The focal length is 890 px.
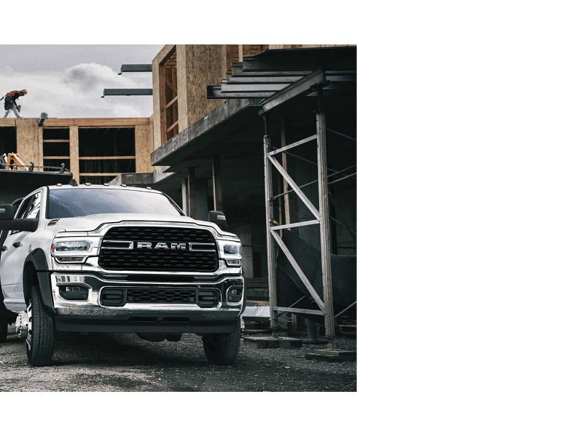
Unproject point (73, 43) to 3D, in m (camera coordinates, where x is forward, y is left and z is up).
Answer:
(8.91, 2.21, 1.79)

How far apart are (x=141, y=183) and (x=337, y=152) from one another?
7.35 metres

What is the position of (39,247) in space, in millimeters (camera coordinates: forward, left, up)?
(8631, 2487, -292)

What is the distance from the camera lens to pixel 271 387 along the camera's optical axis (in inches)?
334

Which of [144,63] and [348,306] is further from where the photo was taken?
[144,63]

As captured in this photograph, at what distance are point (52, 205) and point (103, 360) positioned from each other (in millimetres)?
1790

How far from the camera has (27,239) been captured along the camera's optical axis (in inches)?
365

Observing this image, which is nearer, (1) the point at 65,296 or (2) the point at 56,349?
(1) the point at 65,296

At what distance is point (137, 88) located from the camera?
13.9m

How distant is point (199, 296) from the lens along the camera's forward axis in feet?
27.7

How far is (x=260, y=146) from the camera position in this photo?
616 inches

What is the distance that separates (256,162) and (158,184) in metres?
4.17

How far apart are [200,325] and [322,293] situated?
3.28 meters

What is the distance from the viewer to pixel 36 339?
868 centimetres

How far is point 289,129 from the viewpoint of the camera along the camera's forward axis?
41.9 feet

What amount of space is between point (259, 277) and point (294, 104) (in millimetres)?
8046

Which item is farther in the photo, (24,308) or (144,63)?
(144,63)

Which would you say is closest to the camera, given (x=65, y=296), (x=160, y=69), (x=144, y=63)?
(x=65, y=296)

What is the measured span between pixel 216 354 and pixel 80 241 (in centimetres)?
213

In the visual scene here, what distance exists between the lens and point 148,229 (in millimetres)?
8397

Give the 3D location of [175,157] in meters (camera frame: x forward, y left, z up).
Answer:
(16.72, 2.20, 1.15)

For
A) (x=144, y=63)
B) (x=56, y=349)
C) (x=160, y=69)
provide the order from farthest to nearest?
1. (x=160, y=69)
2. (x=144, y=63)
3. (x=56, y=349)

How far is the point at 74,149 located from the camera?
17.3m
